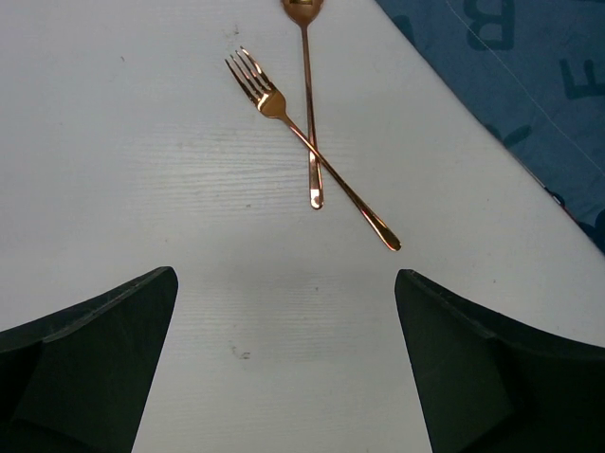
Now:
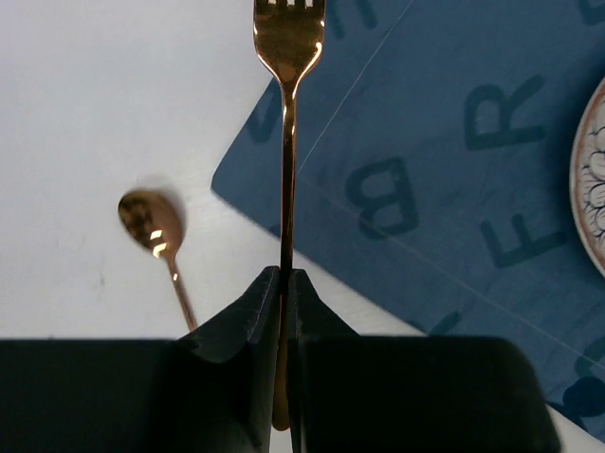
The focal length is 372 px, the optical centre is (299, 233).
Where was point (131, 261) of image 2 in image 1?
[270, 15]
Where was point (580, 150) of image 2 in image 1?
out of view
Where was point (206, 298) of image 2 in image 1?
[327, 64]
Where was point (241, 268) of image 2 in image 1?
[363, 46]
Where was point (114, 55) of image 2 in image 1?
out of view
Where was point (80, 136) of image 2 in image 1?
out of view
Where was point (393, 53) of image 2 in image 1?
out of view
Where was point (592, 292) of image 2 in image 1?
out of view
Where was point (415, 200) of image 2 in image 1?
[515, 26]
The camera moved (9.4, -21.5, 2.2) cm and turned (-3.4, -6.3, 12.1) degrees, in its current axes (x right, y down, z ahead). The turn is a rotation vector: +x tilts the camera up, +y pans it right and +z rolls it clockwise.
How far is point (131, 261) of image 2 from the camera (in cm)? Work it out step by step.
In image 1: (270, 15)
Lens distortion: small
With the camera's turn undone = (270, 15) rotated by (3.4, 6.3, -12.1) degrees = (262, -6)
Disparity in y = -6 − 261 = -267 px
Pixels from centre = -6 − 233 = -239 px
Depth = (focal length × move down − pixels from centre × move ahead) / disparity = (372 × (-21.5) − (-239) × 2.2) / (-267) = (-7998 − (-525.8)) / (-267) = -7472.2 / (-267) = 28.0 cm
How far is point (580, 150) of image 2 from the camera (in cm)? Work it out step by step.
In image 1: out of view, so can't triangulate
Estimated depth ≈ 23.2 cm
